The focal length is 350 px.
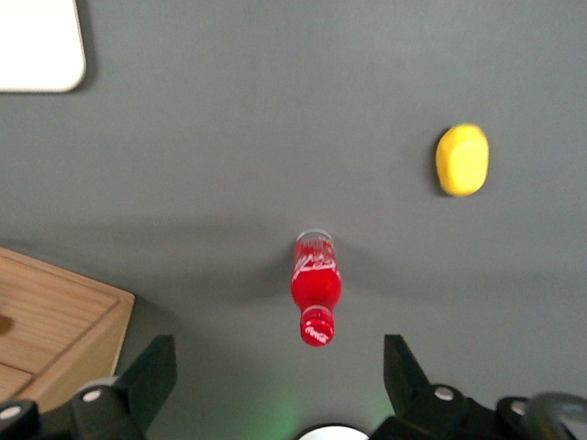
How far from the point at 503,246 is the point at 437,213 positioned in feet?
0.334

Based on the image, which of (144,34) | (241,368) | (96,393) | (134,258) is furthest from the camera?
(241,368)

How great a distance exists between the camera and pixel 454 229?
0.451 metres

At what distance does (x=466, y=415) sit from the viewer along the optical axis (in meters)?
0.089

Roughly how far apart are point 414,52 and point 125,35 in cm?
32.3

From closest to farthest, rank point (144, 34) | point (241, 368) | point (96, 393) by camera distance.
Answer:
point (96, 393) < point (144, 34) < point (241, 368)

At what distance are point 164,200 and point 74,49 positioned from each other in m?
0.192

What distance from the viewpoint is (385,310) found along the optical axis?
1.586 ft

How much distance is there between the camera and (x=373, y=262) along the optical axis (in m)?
0.464

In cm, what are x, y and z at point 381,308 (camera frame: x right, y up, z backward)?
(11.4, -12.0, -48.3)

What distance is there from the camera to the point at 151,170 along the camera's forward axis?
43.1 cm

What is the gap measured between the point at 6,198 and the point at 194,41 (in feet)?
1.016

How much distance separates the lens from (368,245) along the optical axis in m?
0.457

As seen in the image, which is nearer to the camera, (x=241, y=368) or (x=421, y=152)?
(x=421, y=152)

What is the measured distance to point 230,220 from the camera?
17.65 inches

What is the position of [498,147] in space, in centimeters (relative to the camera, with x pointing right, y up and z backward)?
(24.1, 8.8, -42.1)

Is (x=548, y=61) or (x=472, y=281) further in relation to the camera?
(x=472, y=281)

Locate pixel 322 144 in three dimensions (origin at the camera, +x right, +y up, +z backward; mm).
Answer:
(29, 91, -421)

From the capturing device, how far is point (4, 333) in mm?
336

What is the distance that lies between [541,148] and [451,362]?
31.3 cm

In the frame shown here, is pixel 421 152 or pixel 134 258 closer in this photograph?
pixel 421 152

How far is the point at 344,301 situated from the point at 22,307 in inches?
14.66

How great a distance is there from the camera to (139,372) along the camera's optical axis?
11.0 centimetres
